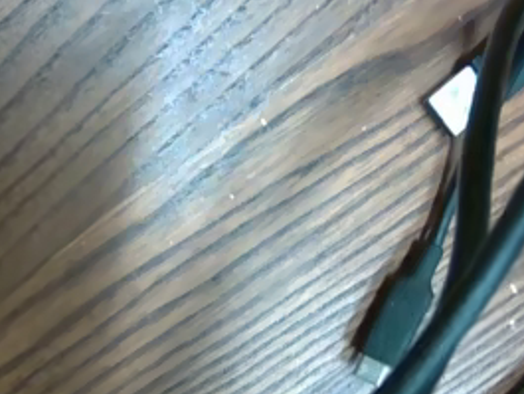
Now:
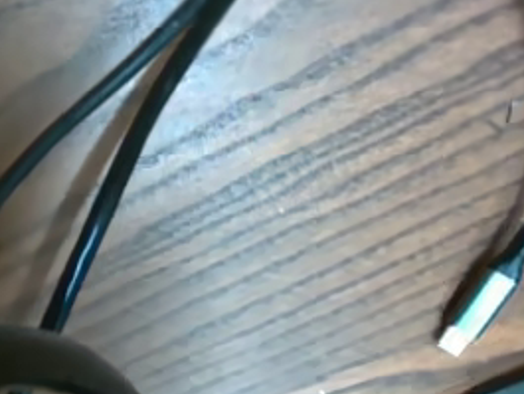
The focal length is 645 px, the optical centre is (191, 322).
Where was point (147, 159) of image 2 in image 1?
out of view
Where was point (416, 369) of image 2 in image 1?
[373, 57]
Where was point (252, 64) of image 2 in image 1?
out of view
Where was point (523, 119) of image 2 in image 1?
out of view
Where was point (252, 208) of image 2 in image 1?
out of view
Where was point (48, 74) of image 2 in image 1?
out of view
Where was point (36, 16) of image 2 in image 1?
out of view
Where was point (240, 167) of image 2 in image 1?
out of view
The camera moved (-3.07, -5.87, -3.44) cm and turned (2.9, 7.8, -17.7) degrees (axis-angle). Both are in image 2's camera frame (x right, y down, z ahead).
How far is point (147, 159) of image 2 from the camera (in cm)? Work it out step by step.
Same point in image 1: out of view, so can't triangulate
Estimated depth ≈ 16.6 cm
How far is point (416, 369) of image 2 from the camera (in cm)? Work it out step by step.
Same point in image 1: (373, 57)
Lens distortion: small
Without the rotation = (373, 57) rotated by (-2.9, -7.8, 17.7) degrees = (343, 153)
Shift in y = 153 - 369 = -216 px
Pixels from centre = 153 - 322 = -169 px
Depth = (focal length × move down - pixels from centre × move ahead) / shift = (645 × (-5.87) - (-169) × (-3.44)) / (-216) = (-3786.15 - 581.36) / (-216) = -4367.51 / (-216) = 20.2 cm
